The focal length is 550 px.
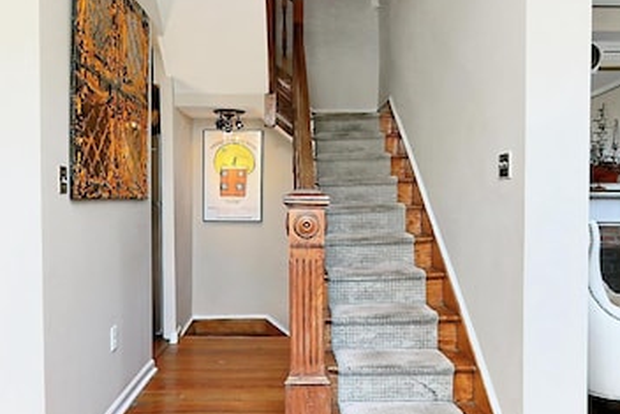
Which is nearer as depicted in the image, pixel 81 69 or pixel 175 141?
pixel 81 69

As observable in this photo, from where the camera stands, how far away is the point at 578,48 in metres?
2.19

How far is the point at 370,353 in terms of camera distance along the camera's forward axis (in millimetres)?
2964

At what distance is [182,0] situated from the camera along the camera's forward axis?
4.00 metres

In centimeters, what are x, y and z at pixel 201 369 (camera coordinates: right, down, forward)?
(-78, 117, 397)

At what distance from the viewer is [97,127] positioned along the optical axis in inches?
104

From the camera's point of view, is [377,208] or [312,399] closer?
[312,399]

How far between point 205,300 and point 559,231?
4.26m

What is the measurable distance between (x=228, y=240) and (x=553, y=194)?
4059mm

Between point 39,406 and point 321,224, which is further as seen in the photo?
point 321,224

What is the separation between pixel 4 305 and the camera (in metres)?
2.08

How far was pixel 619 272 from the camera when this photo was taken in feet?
17.3

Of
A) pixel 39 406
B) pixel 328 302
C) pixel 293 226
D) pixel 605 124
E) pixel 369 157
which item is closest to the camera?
pixel 39 406

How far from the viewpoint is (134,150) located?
326 centimetres

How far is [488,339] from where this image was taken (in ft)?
8.66

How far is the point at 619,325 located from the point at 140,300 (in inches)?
108

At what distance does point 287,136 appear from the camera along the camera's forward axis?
16.1ft

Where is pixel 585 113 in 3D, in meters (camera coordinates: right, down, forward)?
(1.09, -0.37, 2.20)

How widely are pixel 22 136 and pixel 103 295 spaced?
105cm

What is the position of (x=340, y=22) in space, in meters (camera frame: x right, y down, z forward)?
(0.32, -1.93, 5.79)

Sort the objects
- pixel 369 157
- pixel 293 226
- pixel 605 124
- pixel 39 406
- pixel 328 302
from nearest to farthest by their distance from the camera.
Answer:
pixel 39 406
pixel 293 226
pixel 328 302
pixel 369 157
pixel 605 124

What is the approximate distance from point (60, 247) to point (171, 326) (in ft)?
8.84

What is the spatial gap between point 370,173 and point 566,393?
246 centimetres
